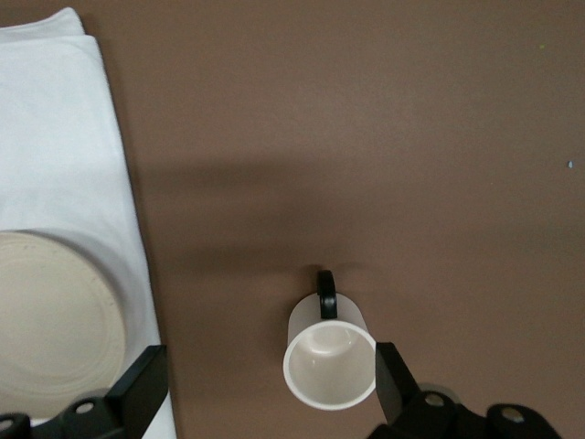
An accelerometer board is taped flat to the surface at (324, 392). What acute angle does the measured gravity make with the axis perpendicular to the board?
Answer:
88 deg.
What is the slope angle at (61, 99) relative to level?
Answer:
0 deg.
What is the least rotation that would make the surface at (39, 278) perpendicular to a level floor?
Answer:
89 deg.
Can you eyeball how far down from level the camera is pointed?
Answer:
78 deg.
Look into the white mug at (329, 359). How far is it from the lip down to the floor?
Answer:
75 mm.
